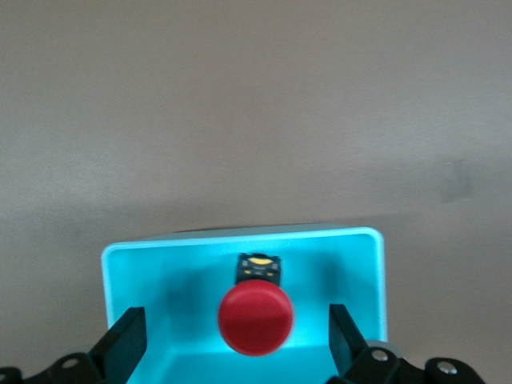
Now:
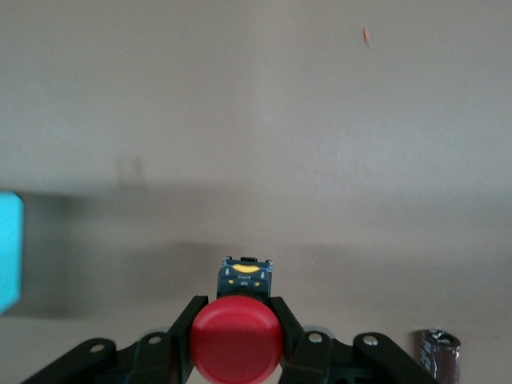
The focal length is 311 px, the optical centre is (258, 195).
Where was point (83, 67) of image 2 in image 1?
[395, 72]
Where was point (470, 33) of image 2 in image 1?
out of view
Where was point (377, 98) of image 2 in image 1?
out of view
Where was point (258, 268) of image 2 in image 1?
moved
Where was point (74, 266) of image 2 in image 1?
[406, 301]
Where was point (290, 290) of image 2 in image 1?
out of view
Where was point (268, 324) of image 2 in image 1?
moved
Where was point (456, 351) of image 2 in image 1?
out of view
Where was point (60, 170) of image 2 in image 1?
[381, 193]
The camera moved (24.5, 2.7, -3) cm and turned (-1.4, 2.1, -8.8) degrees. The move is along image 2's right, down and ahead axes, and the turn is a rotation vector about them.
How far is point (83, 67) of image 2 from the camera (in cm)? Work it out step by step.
Match in image 1: (395, 72)
Lens distortion: small
Without the rotation = (395, 72) rotated by (1.4, -2.1, 8.8) degrees = (400, 87)
Disparity in x = 400 - 83 = 317 px
Pixels from centre = 400 - 258 = 142 px
Depth = (focal length · move right - pixels from centre · move ahead) / disparity = (311 · 24.5 - 142 · (-3)) / 317 = (7619.5 - (-426)) / 317 = 8045.5 / 317 = 25.4 cm
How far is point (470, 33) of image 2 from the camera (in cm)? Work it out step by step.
Match in image 1: out of view, so can't triangulate
Depth ≈ 25.8 cm
